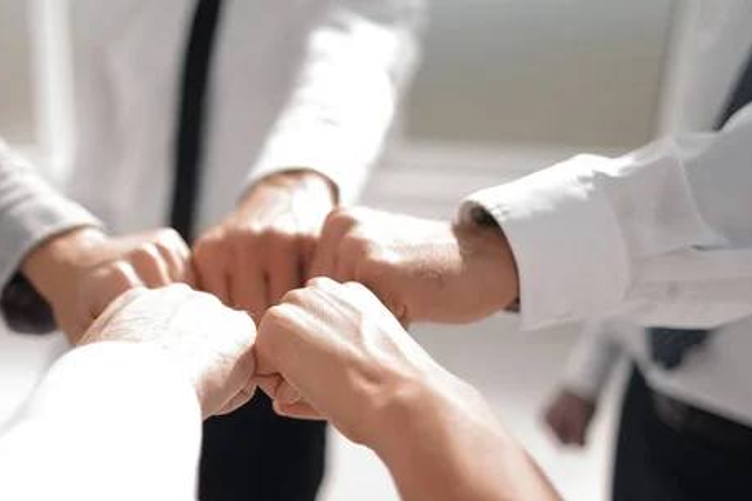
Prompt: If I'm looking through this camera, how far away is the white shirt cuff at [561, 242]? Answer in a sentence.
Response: Seen from the camera, the white shirt cuff at [561, 242] lies at a depth of 26.9 in.

